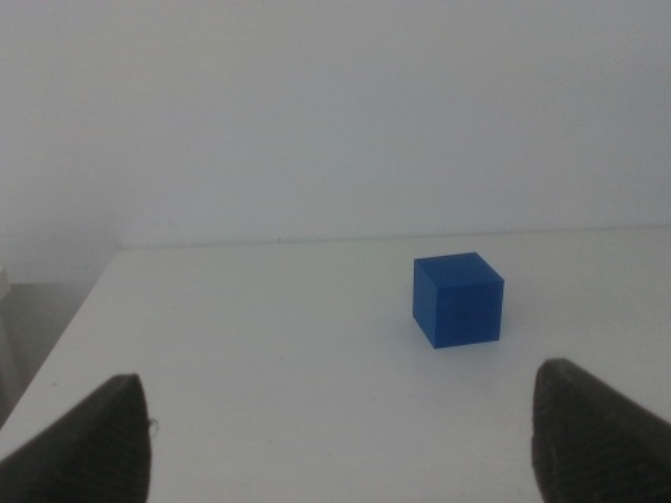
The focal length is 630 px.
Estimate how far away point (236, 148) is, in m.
0.609
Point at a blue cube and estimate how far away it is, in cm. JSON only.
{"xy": [457, 284], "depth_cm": 44.6}
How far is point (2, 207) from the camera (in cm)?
63.0
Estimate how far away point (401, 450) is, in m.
0.373
